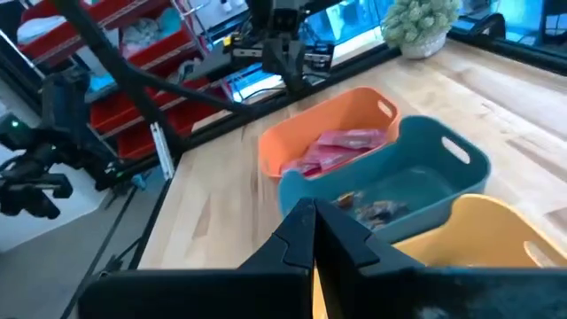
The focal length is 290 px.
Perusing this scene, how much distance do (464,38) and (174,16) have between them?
2043mm

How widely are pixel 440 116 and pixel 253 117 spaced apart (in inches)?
17.36

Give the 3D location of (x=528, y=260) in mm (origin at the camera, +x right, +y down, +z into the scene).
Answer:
(178, 75, 213)

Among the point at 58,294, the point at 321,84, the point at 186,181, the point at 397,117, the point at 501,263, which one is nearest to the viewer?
the point at 501,263

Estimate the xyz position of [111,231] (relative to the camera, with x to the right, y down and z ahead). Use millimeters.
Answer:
(-1343, 540, 2151)

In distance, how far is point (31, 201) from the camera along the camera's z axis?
0.585 meters

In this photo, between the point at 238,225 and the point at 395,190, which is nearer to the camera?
the point at 395,190

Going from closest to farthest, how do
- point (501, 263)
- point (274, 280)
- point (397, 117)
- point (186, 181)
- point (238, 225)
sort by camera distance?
point (274, 280) → point (501, 263) → point (397, 117) → point (238, 225) → point (186, 181)

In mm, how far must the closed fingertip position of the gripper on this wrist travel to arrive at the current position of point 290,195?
246

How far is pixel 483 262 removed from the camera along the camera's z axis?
253 mm

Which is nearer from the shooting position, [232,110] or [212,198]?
[212,198]

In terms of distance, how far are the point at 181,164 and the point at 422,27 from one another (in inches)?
24.32

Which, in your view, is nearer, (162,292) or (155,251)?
(162,292)

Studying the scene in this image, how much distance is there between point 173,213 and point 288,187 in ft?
1.013

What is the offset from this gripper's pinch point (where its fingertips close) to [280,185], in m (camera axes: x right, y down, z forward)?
(-0.022, 0.013, 0.241)

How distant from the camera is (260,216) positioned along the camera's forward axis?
447mm

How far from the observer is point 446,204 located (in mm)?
242

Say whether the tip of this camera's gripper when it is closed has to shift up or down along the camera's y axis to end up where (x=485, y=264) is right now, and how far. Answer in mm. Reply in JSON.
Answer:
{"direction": "down", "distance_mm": 74}

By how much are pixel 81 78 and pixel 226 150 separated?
531 mm

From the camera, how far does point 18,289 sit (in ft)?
6.740

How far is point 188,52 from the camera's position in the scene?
7.040ft

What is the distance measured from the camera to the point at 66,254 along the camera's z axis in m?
2.147

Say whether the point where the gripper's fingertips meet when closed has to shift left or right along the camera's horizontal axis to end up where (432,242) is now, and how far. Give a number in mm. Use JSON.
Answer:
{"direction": "right", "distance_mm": 118}

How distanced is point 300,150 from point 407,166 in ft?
0.620

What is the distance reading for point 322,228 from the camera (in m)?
0.085

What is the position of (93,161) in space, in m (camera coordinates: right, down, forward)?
(-0.525, 0.005, 0.765)

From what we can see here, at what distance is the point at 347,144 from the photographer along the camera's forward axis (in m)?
0.446
